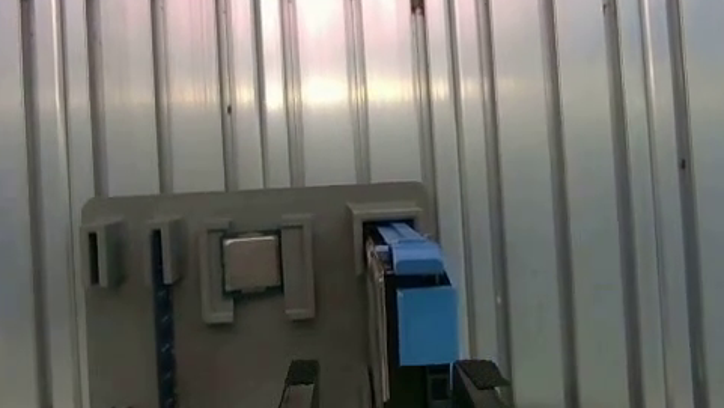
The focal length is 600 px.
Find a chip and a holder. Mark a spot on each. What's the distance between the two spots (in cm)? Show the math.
Chip: pixel (252, 264), depth ≈ 34.5 cm
Holder: pixel (250, 392), depth ≈ 35.1 cm
Offset across the image ≈ 7.7 cm
Depth offset = 35.1 - 34.5 = 0.6 cm
Straight-line distance = √(offset across the image² + depth offset²) = √(7.7² + 0.6²) = 7.7 cm
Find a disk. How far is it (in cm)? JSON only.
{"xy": [414, 301], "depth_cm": 20.4}
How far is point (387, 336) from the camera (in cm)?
20.8
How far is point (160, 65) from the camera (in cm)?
37.0
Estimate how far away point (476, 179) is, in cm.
36.7
